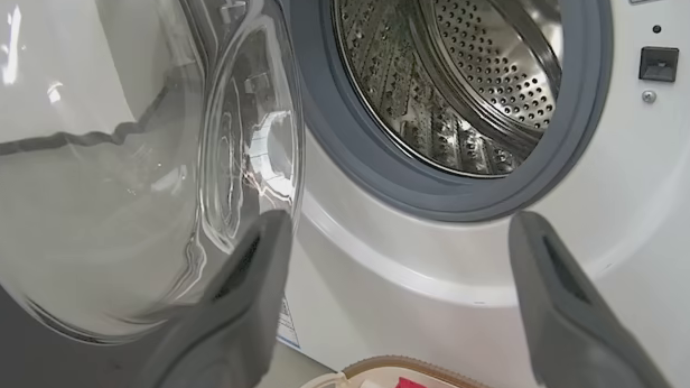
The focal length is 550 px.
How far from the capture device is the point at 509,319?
482 millimetres

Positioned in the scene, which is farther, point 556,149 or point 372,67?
point 372,67

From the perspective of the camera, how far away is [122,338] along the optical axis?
29.9 centimetres

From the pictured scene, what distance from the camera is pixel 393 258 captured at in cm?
58.1

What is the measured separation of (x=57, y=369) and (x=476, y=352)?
37.4 cm

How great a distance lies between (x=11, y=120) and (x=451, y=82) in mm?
668

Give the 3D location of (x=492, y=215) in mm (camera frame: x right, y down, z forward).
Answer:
(126, 19, 471)

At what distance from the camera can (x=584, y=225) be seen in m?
0.418

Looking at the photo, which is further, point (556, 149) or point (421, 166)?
point (421, 166)

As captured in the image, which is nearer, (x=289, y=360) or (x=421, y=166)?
(x=421, y=166)

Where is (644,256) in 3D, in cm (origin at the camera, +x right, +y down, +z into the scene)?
(20.8, 4.4, 37.5)

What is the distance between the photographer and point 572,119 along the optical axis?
0.381 meters

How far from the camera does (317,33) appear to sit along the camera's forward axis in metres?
0.567

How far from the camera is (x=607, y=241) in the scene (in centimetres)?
40.6

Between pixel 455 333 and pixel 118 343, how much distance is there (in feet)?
1.095

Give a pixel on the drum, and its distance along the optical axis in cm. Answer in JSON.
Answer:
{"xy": [474, 26], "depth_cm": 76.0}

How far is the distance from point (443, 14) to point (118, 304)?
0.632m

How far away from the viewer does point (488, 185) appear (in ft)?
1.559
